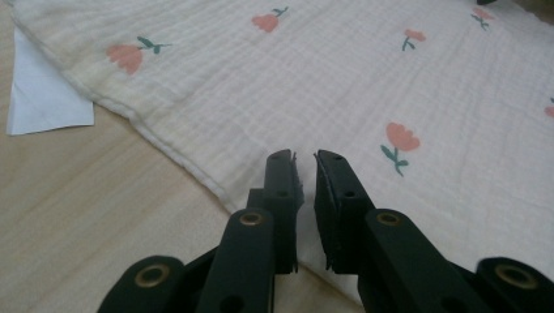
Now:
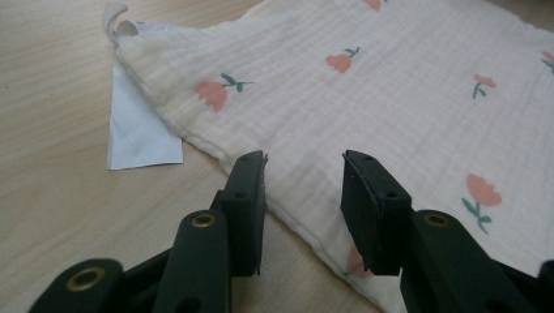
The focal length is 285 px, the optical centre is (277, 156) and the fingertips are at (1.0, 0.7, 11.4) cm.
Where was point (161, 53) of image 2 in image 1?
[65, 15]
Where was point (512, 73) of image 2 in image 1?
[443, 28]
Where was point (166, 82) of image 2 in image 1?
[71, 44]
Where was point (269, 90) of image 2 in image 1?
[190, 52]
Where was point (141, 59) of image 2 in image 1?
[40, 20]
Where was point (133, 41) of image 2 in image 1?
[30, 1]
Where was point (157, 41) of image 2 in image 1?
[60, 2]
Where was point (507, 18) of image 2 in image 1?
out of view
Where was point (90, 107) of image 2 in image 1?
out of view
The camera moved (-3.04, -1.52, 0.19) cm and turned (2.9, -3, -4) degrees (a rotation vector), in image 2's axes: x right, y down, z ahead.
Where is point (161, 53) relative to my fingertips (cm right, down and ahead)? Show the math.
Match in image 1: (65, 15)
Lens distortion: small
With the camera's turn undone = (65, 15) rotated by (-2.9, 3, 4) degrees = (101, 24)
Shift in x = 101 − 161 = -60 px
Pixels from centre = 101 − 277 = -176 px
Depth = (focal length × move right − pixels from centre × move ahead) / shift = (285 × (-3.04) − (-176) × 0.19) / (-60) = (-866.4 − (-33.44)) / (-60) = -832.96 / (-60) = 13.9 cm
Right of the camera = (x − centre x) × depth / focal length = (161 − 277) × 13.9 / 285 = -5.7 cm
Down from the camera = (y − centre y) × depth / focal length = (53 − 156) × 13.9 / 285 = -5.0 cm
Offset = (right, down, depth) − fingertips = (-5.7, -5.0, 13.9) − (1.0, 0.7, 11.4) = (-6.7, -5.7, 2.5) cm
Between the fingers? no
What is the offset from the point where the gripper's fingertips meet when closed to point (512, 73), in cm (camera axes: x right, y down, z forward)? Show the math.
Match in image 1: (443, 28)
Lens distortion: small
With the camera's turn undone = (443, 28) rotated by (-2.9, 3, 4) degrees = (468, 53)
Shift in x = 468 − 512 = -44 px
Pixels from centre = 468 − 277 = 191 px
Depth = (focal length × move right − pixels from centre × move ahead) / shift = (285 × (-3.04) − 191 × 0.19) / (-44) = (-866.4 − 36.29) / (-44) = -902.69 / (-44) = 20.5 cm
Right of the camera ≈ 17.2 cm
Down from the camera ≈ -6.1 cm
Offset = (right, down, depth) − fingertips = (17.2, -6.1, 20.5) − (1.0, 0.7, 11.4) = (16.2, -6.8, 9.1) cm
Between the fingers? no
